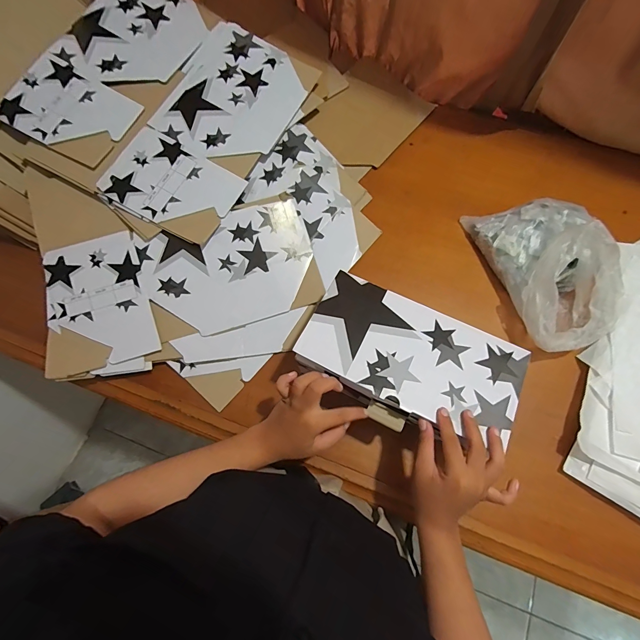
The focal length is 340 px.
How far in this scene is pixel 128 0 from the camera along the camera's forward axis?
0.641m

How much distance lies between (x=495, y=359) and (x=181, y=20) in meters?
0.824

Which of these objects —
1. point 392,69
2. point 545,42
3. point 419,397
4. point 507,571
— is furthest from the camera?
point 507,571

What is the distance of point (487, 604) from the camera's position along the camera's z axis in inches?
43.38

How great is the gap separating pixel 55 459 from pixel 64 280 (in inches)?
40.09

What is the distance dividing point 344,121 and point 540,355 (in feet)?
1.883

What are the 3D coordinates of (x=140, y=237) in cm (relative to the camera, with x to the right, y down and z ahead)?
(-29.2, -13.4, 54.9)

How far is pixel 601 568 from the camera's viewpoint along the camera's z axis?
17.82 inches

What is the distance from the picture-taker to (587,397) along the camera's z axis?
49.3 cm

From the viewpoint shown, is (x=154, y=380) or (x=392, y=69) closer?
(x=154, y=380)

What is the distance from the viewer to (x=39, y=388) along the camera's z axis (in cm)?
108.0

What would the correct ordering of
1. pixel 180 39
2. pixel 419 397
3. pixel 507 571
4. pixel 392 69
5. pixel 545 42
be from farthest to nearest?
pixel 507 571
pixel 392 69
pixel 180 39
pixel 545 42
pixel 419 397

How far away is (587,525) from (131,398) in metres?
0.697

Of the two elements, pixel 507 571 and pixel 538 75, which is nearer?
pixel 538 75

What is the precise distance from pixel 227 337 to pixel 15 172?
48.4 centimetres

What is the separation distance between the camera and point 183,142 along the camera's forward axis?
58.5cm

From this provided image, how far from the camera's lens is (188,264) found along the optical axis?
553 mm

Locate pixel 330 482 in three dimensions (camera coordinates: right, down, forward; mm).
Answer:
(12, 201, 417)

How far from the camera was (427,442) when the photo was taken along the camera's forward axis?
0.400 metres

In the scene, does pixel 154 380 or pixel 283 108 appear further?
pixel 283 108

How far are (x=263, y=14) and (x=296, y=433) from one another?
86.3 cm

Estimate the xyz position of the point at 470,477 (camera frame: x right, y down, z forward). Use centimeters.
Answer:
(16.2, 17.0, 36.4)

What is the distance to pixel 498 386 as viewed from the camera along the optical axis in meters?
0.425
